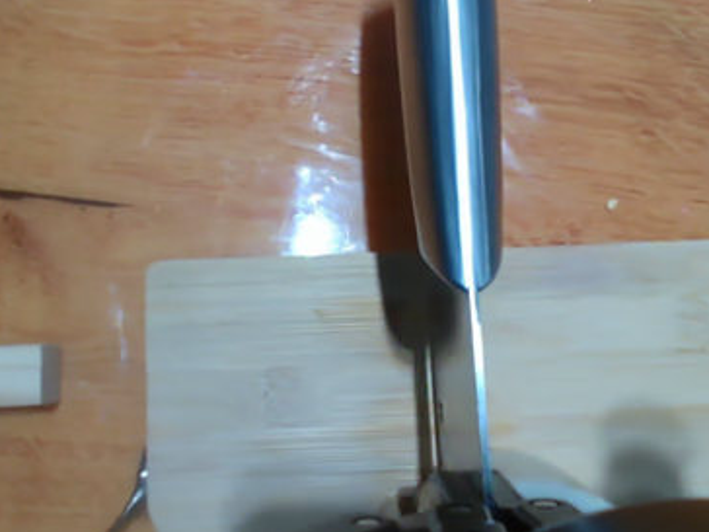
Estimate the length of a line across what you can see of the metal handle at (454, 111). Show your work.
Real span ≈ 1.9 cm
Endpoints: (406, 114), (497, 109)
Span in pixels = √((497 - 406)² + (114 - 109)²) = 91 px
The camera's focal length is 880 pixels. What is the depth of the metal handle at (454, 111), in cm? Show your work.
Distance = focal length × real span / span in pixels = 880 × 1.9 / 91 = 18.4 cm
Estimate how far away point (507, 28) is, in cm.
31.0
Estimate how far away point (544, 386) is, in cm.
27.9
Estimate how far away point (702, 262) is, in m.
0.28
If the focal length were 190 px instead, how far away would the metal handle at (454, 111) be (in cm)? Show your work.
Distance = focal length × real span / span in pixels = 190 × 1.9 / 91 = 4.0 cm
